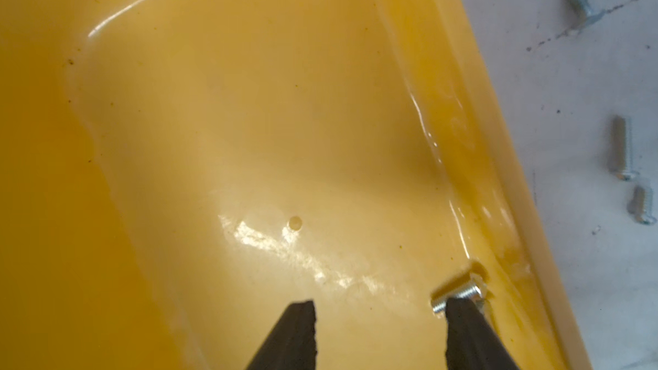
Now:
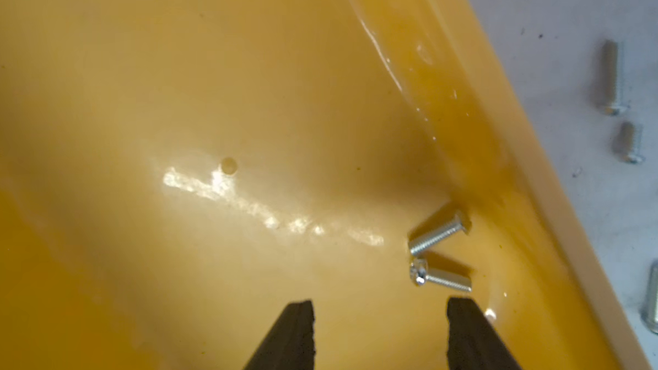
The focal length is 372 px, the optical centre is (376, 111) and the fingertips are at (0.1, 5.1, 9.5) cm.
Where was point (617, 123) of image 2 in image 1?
[630, 187]
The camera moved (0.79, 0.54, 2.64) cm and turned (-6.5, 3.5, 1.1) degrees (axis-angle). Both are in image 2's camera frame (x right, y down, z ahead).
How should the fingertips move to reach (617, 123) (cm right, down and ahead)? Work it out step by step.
Same point in image 1: (630, 187)
Lens distortion: small
With the camera's turn undone = (630, 187) rotated by (6.5, -3.5, -1.1) degrees = (595, 137)
Parallax in x = 595 − 617 = -22 px
Pixels from centre = 595 − 376 = 219 px
Depth = (focal length × move right − pixels from centre × move ahead) / parallax = (372 × 0.79 − 219 × 2.64) / (-22) = (293.88 − 578.16) / (-22) = -284.28 / (-22) = 12.9 cm
Right of the camera = (x − centre x) × depth / focal length = (617 − 376) × 12.9 / 372 = 8.4 cm
Down from the camera = (y − centre y) × depth / focal length = (123 − 111) × 12.9 / 372 = 0.4 cm
From the fingertips = (right, down, depth) − fingertips = (8.4, 0.4, 12.9) − (0.1, 5.1, 9.5) = (8.3, -4.7, 3.4) cm
Between the fingers? no
